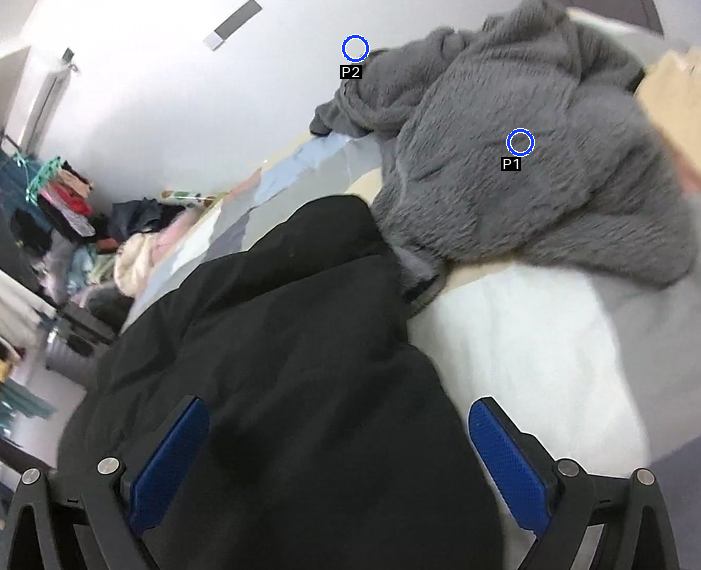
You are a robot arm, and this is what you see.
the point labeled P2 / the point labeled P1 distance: 60.1 inches.
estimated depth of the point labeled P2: 49.8 inches.
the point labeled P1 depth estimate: 7.2 inches.
